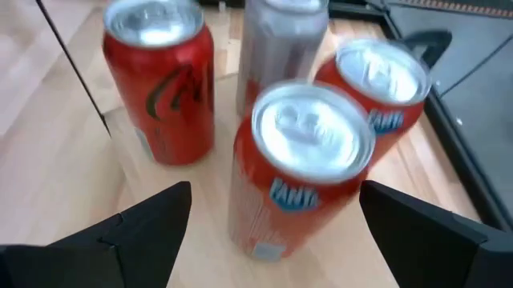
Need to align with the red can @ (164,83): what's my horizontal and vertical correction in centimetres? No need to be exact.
6 left and 4 up
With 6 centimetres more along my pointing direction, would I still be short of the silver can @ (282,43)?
Yes.
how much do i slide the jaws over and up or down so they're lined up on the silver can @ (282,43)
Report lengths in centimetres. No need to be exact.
1 right and 6 up
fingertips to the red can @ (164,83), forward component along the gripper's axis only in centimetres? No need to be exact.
6
